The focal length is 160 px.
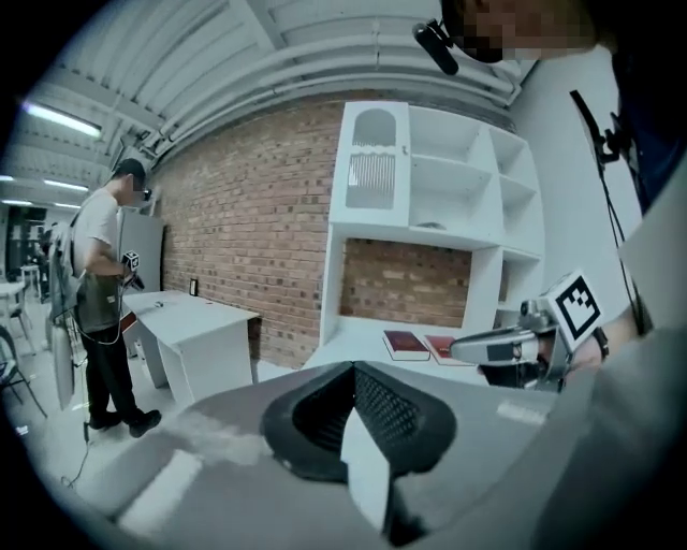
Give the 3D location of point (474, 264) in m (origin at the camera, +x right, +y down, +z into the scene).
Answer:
(0.623, -0.063, 0.667)

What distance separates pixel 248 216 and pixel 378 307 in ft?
3.459

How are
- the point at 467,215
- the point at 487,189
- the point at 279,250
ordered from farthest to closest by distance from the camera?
the point at 279,250, the point at 467,215, the point at 487,189

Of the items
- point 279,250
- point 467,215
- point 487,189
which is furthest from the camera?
point 279,250

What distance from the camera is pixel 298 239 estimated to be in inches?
36.83

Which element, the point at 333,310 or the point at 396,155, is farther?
the point at 333,310

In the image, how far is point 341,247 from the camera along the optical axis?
30.67 inches

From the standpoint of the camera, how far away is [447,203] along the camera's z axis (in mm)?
716

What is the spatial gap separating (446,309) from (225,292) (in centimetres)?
148.2

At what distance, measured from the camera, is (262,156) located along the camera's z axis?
3.157 feet

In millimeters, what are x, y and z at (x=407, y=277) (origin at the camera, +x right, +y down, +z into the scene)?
(327, 0, 845)

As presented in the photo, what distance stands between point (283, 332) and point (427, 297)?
899 mm

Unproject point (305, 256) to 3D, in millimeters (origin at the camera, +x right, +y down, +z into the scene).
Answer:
(-244, -127, 933)

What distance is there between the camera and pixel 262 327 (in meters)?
1.006

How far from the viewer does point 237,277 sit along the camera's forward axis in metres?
1.026

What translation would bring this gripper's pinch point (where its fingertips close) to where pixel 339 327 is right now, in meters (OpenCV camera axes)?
(-0.045, 0.209, 0.728)

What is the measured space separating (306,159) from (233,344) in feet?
4.005

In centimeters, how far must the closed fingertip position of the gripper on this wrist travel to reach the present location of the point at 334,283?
60.3

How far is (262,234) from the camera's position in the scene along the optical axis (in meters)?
0.977

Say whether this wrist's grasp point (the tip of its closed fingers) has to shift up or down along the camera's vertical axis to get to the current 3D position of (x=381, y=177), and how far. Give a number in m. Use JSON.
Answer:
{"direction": "up", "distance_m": 0.434}

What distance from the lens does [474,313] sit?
24.98 inches

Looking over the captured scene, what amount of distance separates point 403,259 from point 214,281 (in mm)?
1376

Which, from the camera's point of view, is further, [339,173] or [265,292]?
[265,292]

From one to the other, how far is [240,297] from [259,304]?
170 mm

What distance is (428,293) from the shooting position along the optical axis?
2.717 ft

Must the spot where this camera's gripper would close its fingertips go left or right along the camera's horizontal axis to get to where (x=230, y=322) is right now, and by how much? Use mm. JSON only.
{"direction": "left", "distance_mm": 648}

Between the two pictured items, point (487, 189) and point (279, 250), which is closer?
point (487, 189)
